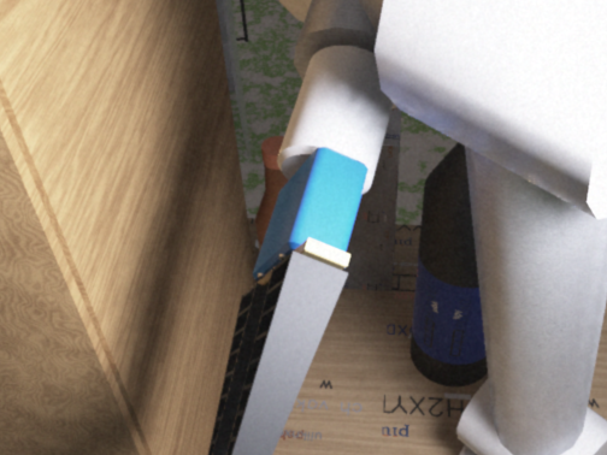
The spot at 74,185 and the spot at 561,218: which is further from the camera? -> Probably the spot at 74,185.
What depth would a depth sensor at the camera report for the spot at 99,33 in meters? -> Maybe 0.370 m.
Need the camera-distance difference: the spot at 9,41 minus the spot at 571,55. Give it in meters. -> Just about 0.059 m.
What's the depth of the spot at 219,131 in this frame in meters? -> I'd say 0.669 m.
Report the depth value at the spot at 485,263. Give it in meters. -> About 0.352 m from the camera.
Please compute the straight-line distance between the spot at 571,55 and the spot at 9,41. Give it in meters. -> It comes to 0.204 m.
